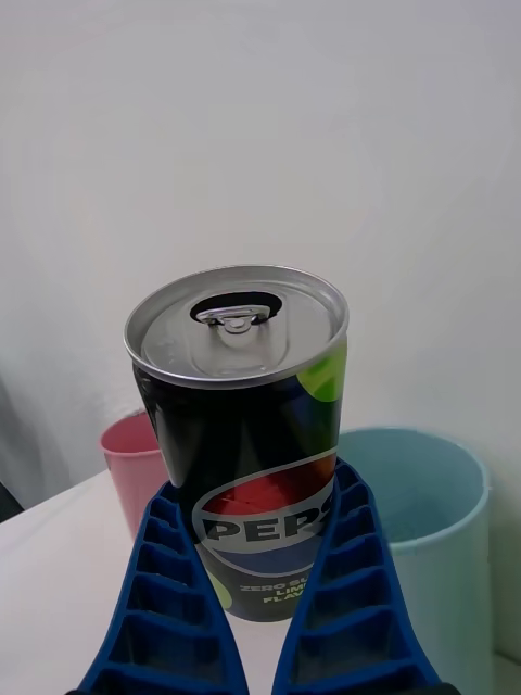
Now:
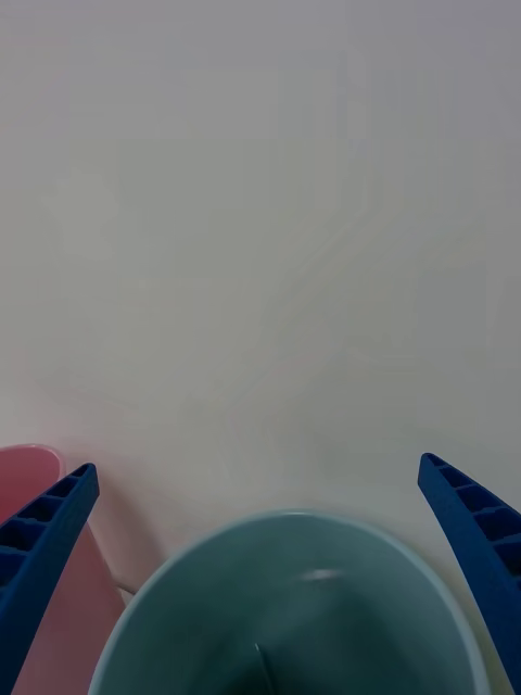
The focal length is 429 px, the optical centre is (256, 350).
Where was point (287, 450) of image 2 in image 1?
[387, 389]
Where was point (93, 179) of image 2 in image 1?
[287, 225]
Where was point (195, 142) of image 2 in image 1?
[349, 206]
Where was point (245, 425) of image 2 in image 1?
[362, 373]
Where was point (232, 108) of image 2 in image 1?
[371, 189]
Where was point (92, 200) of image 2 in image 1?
[284, 236]
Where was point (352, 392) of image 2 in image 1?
[430, 346]
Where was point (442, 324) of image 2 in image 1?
[482, 303]
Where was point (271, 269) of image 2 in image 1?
[386, 274]
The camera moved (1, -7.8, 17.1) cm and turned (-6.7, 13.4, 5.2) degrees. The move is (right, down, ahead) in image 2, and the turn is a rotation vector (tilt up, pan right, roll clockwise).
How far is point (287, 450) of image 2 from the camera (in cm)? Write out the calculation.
Match in image 1: (387, 389)
Lens distortion: small
With the camera's turn undone = (387, 389) rotated by (6.7, -13.4, -5.2) degrees = (283, 331)
Disparity in y = 331 − 450 = -119 px
Pixels from centre = 331 − 350 = -19 px
Depth = (focal length × move down − pixels from centre × move ahead) ÷ disparity = (429 × (-7.8) − (-19) × 17.1) ÷ (-119) = (-3346.2 − (-324.9)) ÷ (-119) = -3021.3 ÷ (-119) = 25.4 cm
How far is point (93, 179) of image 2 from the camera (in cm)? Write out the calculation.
Match in image 1: (287, 225)
Lens distortion: small
With the camera's turn undone = (287, 225) rotated by (6.7, -13.4, -5.2) degrees = (171, 168)
Disparity in x = 171 − 93 = 78 px
Pixels from centre = 171 − 256 = -85 px
Depth = (focal length × move right − pixels from centre × move ahead) ÷ disparity = (429 × 1 − (-85) × 17.1) ÷ 78 = (429 − (-1453.5)) ÷ 78 = 1882.5 ÷ 78 = 24.1 cm
